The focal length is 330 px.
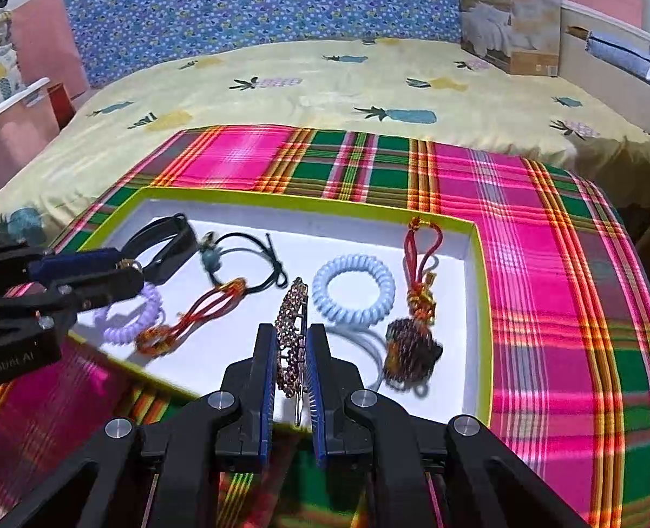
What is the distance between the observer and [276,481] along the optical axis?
0.14m

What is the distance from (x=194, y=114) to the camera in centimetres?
66.9

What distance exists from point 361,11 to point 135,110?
3.280 ft

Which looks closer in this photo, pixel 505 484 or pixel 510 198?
pixel 505 484

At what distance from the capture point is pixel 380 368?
0.577 ft

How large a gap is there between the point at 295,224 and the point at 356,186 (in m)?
0.09

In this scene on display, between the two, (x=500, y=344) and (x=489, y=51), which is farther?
(x=489, y=51)

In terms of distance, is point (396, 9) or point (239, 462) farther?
point (396, 9)

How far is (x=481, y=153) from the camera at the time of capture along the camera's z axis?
34.3 cm

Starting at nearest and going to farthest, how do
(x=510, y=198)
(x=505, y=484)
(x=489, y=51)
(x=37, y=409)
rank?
(x=505, y=484) → (x=37, y=409) → (x=510, y=198) → (x=489, y=51)

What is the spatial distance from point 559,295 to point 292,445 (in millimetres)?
209

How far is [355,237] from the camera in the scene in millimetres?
243

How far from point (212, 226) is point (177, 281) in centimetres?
6.1

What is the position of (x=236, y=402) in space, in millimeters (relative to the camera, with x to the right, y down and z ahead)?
(-20, 33, 73)

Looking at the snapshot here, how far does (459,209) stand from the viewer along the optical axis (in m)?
0.28

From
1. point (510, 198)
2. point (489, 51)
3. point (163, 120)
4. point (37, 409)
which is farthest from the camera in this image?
point (489, 51)

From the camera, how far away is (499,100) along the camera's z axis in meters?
0.72

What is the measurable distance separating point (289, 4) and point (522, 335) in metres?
1.40

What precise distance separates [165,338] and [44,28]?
1.59 meters

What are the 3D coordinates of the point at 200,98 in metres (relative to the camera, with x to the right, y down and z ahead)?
(-0.320, -0.439, 0.757)

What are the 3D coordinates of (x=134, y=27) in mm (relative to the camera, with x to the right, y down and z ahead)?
(-759, -981, 948)

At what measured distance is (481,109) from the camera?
0.66m

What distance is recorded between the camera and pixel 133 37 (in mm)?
975
